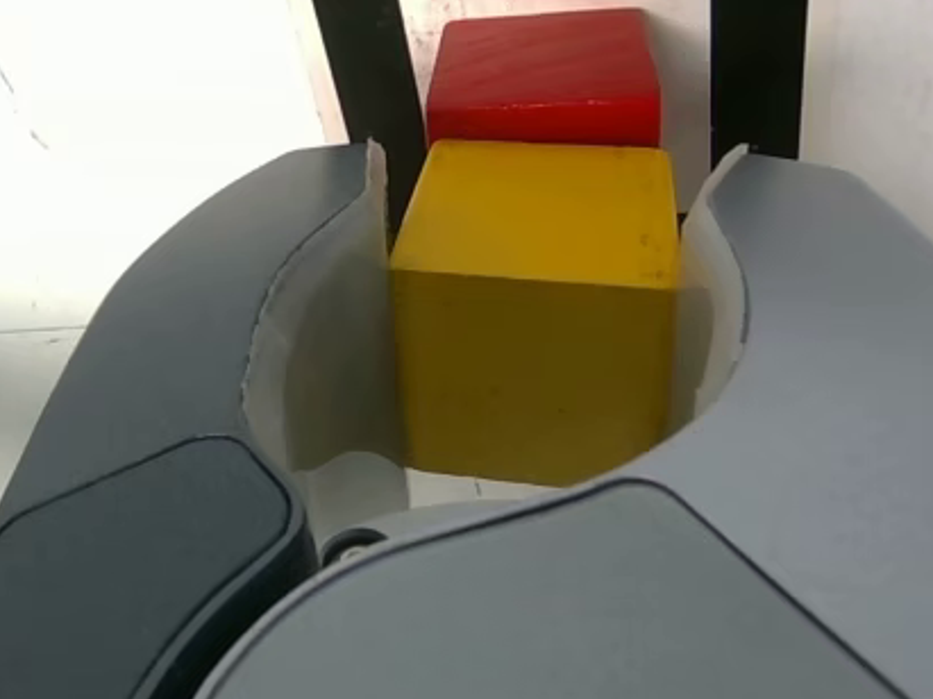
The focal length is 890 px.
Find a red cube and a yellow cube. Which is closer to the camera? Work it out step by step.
Red cube: at (568, 76), depth ≈ 15.2 cm
Yellow cube: at (534, 262), depth ≈ 11.8 cm
Comparison: 11.8 < 15.2
Answer: yellow cube
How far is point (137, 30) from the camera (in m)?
0.195
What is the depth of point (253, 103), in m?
0.202
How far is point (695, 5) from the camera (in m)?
0.175
